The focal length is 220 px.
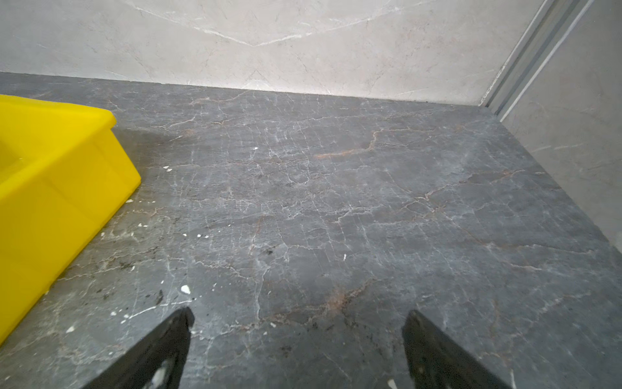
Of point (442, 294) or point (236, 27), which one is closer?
point (442, 294)

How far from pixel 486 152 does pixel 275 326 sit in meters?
0.335

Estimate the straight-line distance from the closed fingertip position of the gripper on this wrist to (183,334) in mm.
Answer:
47

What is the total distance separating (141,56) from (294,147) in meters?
0.357

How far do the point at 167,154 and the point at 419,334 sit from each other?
300 millimetres

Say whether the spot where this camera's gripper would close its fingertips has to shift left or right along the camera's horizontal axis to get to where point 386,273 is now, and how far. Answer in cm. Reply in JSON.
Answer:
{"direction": "right", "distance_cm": 7.3}

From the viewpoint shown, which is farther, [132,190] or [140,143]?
[140,143]

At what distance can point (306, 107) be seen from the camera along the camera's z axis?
362mm

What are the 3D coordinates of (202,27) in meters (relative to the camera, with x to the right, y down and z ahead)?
(-0.165, -0.259, 0.365)

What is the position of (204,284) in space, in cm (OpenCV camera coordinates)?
(-7.6, 6.8, 17.3)

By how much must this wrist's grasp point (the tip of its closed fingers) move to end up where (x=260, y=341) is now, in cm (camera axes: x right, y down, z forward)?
(-2.7, 4.6, 5.6)

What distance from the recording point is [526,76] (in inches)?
13.33

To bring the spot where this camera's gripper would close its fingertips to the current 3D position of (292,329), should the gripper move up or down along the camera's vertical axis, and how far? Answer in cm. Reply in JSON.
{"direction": "down", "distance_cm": 4.1}

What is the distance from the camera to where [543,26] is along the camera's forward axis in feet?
1.033

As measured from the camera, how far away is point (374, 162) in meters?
0.274

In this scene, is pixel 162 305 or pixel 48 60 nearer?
pixel 162 305

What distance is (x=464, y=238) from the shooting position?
20.7 centimetres

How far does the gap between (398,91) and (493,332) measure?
36.9 centimetres

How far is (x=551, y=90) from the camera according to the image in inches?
12.34

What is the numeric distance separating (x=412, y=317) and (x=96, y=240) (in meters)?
0.252

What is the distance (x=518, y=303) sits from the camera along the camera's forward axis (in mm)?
171

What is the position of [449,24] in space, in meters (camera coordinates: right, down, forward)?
(0.229, -0.242, 0.335)

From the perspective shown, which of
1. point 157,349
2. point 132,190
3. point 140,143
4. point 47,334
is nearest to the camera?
point 157,349

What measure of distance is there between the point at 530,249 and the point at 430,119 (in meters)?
0.217

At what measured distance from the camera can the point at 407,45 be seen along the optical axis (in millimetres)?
357

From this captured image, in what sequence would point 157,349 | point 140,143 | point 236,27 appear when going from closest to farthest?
1. point 157,349
2. point 140,143
3. point 236,27

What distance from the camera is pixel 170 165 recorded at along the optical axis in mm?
260
